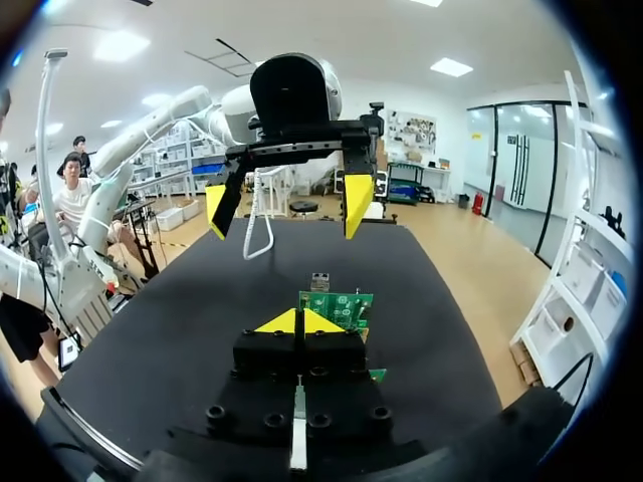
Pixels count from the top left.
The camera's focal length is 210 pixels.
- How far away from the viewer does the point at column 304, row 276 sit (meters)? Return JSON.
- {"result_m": 0.44}
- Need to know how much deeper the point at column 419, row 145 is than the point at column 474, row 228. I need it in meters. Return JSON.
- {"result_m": 1.18}
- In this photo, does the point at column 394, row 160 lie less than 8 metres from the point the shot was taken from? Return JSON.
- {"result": true}
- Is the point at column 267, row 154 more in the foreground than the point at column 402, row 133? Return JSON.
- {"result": true}
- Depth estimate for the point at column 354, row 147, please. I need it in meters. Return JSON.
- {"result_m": 0.16}
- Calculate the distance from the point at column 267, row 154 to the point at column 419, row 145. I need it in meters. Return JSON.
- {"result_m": 4.64}
